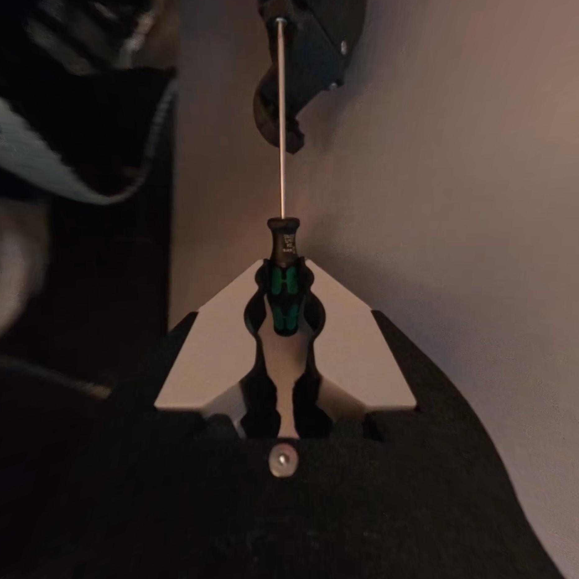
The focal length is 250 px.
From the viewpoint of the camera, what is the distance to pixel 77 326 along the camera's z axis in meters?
0.27

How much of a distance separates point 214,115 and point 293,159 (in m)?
0.10

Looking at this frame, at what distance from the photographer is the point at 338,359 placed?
0.249 ft

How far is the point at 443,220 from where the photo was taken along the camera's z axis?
13.0cm

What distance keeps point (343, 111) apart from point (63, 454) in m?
0.30

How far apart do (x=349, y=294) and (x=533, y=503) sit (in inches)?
4.37

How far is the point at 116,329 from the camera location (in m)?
0.27

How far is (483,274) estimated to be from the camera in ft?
0.39

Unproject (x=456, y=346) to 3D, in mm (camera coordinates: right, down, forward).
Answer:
(80, 27, 120)

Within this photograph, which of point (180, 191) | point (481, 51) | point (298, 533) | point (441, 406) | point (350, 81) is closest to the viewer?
point (298, 533)

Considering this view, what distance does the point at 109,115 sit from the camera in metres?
0.27

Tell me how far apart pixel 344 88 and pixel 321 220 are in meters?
0.09

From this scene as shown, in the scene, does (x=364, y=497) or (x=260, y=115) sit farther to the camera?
(x=260, y=115)

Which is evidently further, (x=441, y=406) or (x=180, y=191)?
(x=180, y=191)

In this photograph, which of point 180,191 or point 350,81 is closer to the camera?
point 350,81

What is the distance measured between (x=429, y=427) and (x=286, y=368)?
0.11 m

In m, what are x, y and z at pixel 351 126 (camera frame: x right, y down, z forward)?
(0.040, -0.105, 0.161)

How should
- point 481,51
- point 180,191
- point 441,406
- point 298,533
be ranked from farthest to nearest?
point 180,191, point 481,51, point 441,406, point 298,533

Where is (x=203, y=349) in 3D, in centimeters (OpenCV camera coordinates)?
(-2.7, 1.9, 7.9)

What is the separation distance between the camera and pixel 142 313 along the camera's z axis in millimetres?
272

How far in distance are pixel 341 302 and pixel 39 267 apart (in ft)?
1.08

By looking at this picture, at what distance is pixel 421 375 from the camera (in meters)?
0.07

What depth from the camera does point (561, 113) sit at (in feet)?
0.37
